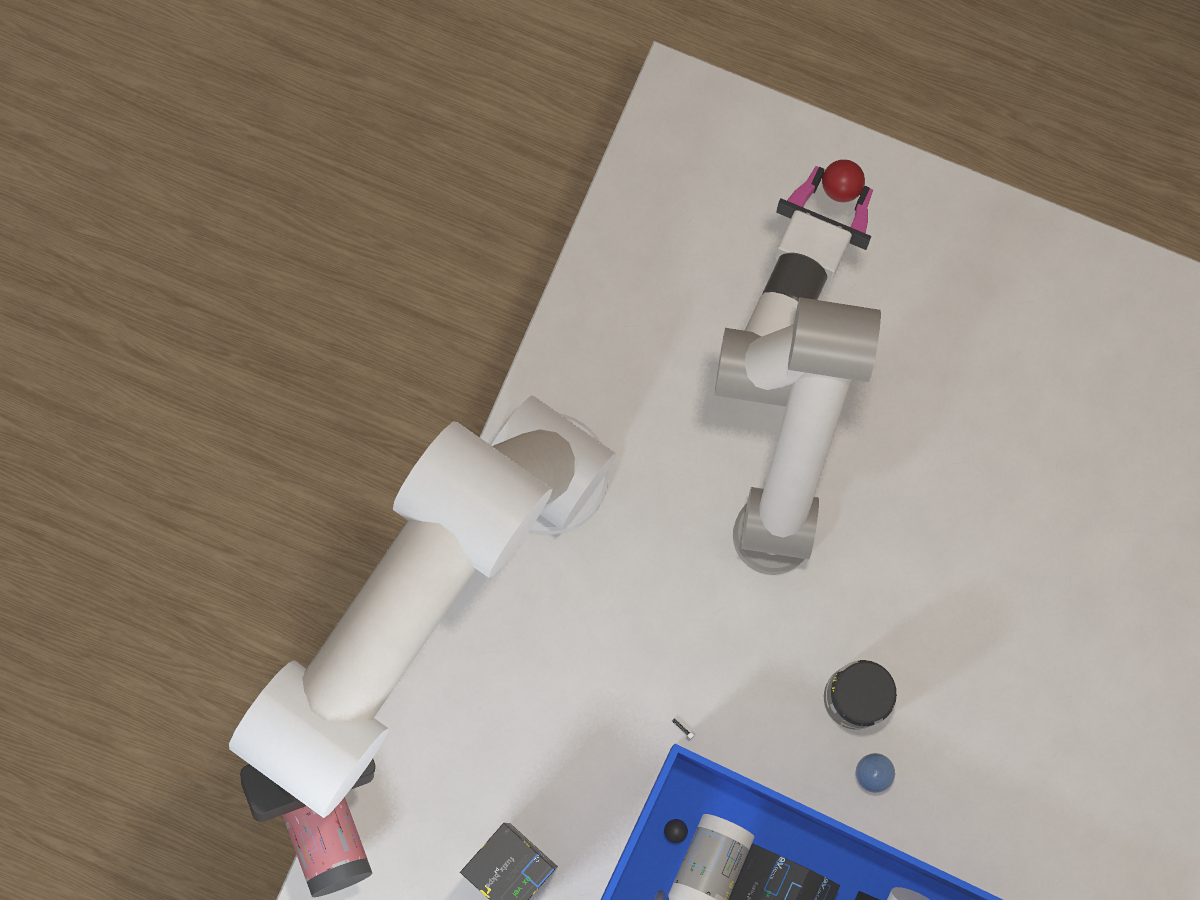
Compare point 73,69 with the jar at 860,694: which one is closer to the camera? The jar at 860,694
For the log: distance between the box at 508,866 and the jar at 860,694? Around 42 cm
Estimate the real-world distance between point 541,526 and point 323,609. Around 90 cm
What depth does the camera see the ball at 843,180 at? Around 222 cm
